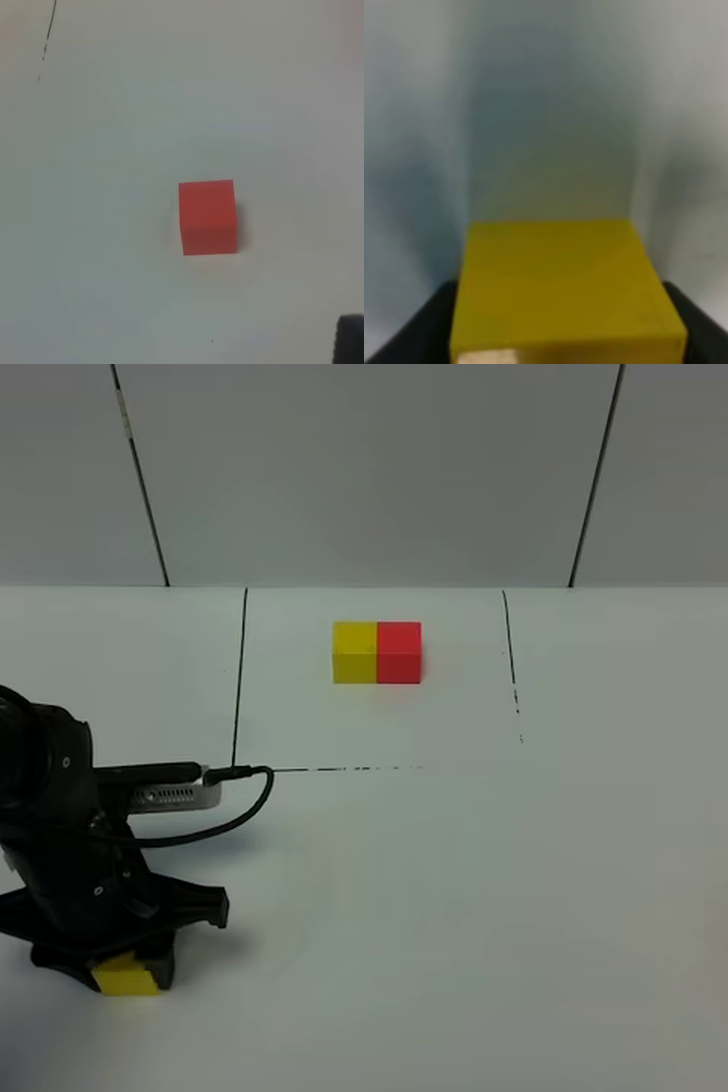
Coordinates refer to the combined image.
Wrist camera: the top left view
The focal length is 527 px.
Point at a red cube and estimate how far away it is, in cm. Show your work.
Pixel: (207, 217)
Edge pixels: (206, 180), (209, 254)
Size in pixels = √((209 - 206)² + (254 - 180)²) = 74 px
Physical size ≈ 5.0 cm
Depth = focal length · physical size / size in pixels = 527 · 5.0 / 74 = 35.6 cm
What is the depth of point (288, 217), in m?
0.375
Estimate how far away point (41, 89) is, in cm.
49.9
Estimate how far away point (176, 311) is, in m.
0.340
